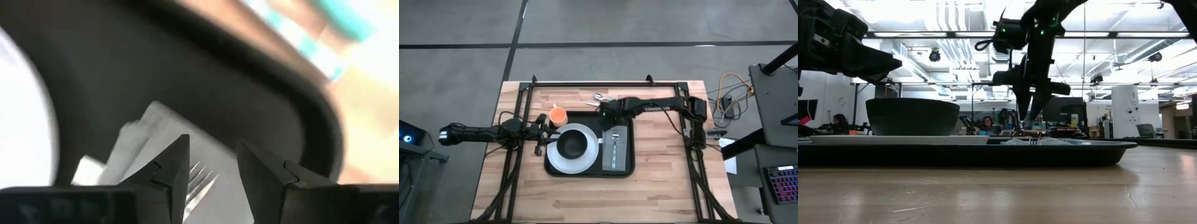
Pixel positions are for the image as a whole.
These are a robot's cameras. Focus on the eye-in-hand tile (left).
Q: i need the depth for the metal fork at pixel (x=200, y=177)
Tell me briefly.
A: Approximately 17.5 cm.
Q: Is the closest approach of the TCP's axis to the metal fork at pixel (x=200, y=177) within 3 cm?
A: No.
